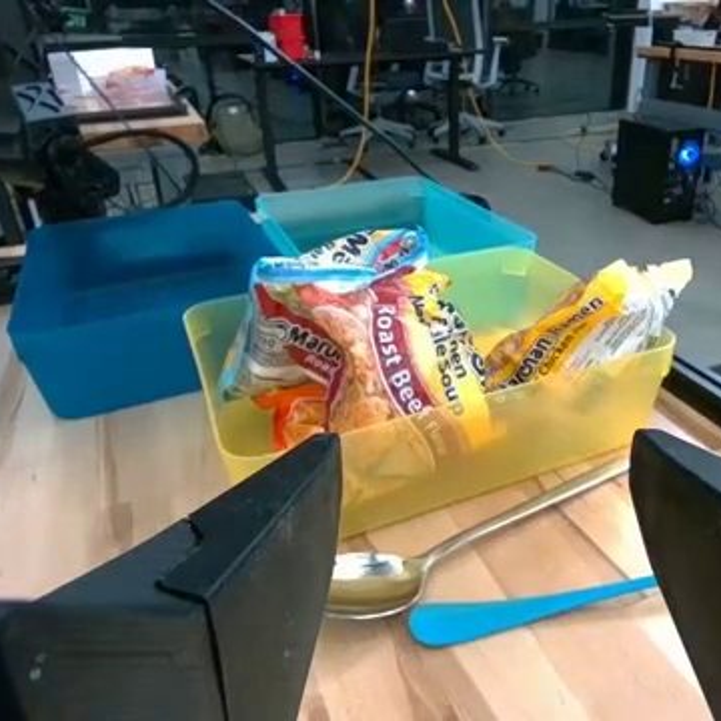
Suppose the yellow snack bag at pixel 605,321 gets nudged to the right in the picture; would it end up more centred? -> No.
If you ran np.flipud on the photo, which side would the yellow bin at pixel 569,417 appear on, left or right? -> Right.
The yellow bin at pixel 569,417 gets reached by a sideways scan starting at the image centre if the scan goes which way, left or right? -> Right.
